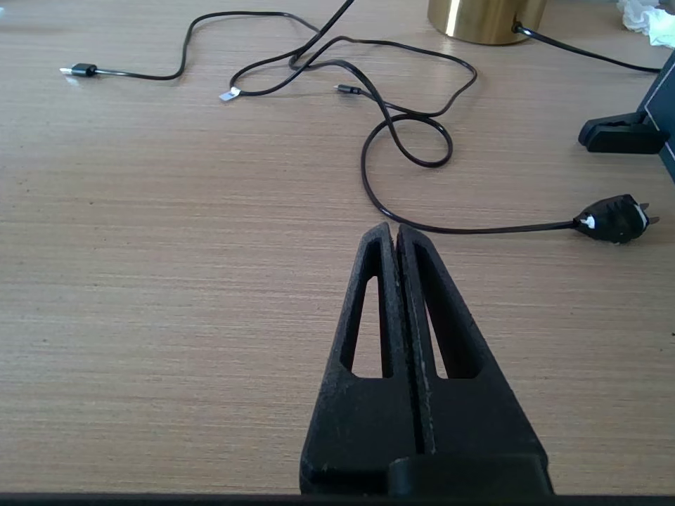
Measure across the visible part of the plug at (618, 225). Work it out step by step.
Real size ≈ 3.2 cm
Endpoints: (605, 199), (626, 241)
Size in pixels = √((626 - 605)² + (241 - 199)²) = 47 px
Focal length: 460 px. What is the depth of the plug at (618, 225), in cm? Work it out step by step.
Distance = focal length × real size / size in pixels = 460 × 3.2 / 47 = 31.3 cm
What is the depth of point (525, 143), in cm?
37.1
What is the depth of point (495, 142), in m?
0.371
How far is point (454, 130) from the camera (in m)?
0.379
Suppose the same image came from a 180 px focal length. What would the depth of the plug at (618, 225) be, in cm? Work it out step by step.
Distance = focal length × real size / size in pixels = 180 × 3.2 / 47 = 12.3 cm
